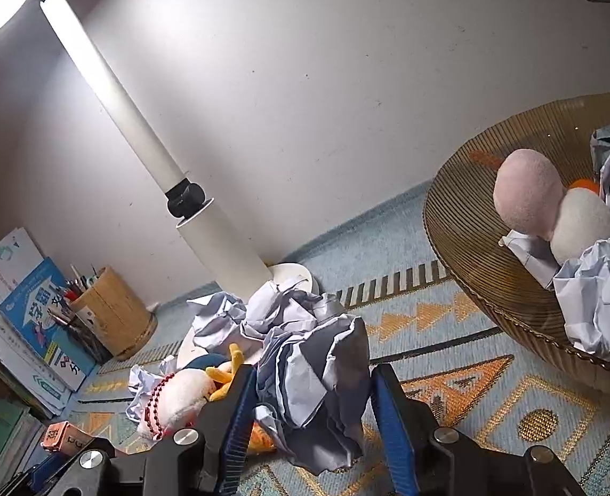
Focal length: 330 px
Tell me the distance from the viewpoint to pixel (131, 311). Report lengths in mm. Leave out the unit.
435

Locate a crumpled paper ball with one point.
(313, 391)

